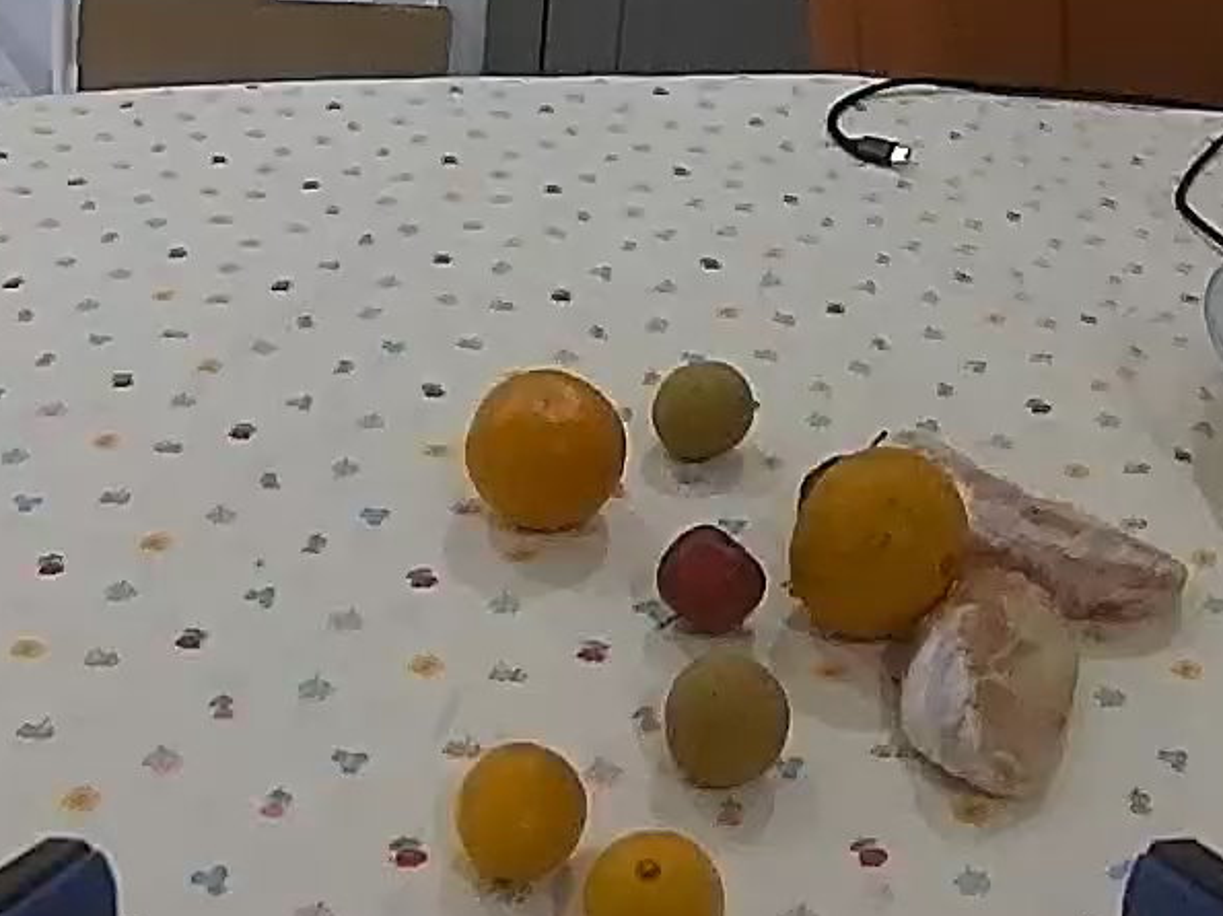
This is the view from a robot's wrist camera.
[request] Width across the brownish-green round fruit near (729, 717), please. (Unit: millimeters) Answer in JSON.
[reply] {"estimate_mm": 26}
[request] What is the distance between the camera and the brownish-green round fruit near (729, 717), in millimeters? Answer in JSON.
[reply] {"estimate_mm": 298}
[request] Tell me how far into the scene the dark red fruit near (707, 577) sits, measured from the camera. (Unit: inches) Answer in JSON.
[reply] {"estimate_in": 13.4}
